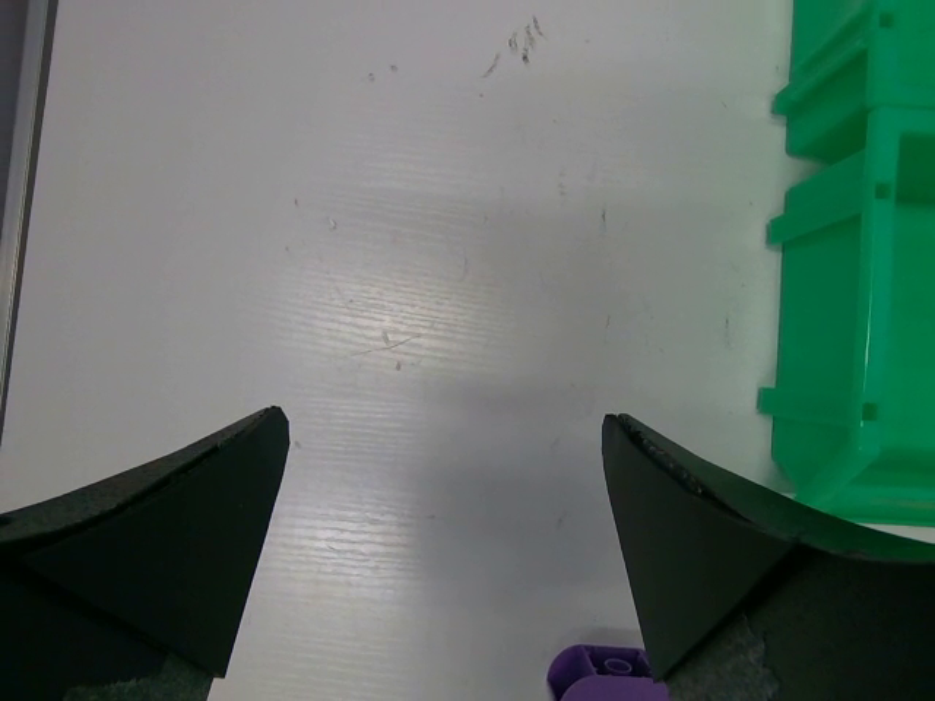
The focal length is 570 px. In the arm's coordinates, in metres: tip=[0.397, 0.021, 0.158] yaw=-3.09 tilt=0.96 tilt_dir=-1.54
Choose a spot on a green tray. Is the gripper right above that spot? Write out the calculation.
Green tray: pixel (852, 400)
Going straight down, the gripper lands at: (448, 409)
Gap right in the picture ≈ 0.165 m
Gap up in the picture ≈ 0.007 m
Picture right, in the arm's axes = (cos(yaw), sin(yaw)) = (cos(-3.09), sin(-3.09)) = (-0.999, -0.052)
Picture up, in the arm's axes = (-sin(yaw), cos(yaw)) = (0.052, -0.999)
Move = gap right × picture right + gap up × picture up = 0.165 × (-0.999, -0.052) + 0.007 × (0.052, -0.999) = (-0.164, -0.016) m
New position = tip + move = (0.397, 0.021) + (-0.164, -0.016) = (0.233, 0.005) m
Length of the move = √((-0.164)² + (-0.016)²) = 0.165 m
Lined up (within 0.02 m)? 0.165 ≥ 0.02, so no
